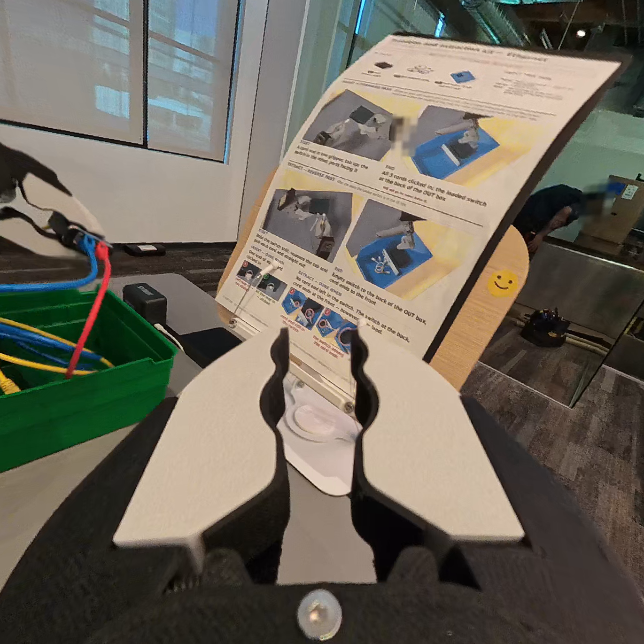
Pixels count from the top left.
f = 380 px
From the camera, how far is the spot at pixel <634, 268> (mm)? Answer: 3821 mm
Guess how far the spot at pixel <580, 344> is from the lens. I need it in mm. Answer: 3715 mm
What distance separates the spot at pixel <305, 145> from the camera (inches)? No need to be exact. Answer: 19 in
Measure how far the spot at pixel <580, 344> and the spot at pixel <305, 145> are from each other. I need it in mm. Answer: 4158 mm
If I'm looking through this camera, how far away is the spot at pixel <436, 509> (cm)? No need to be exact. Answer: 7 cm
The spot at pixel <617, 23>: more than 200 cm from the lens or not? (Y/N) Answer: Y
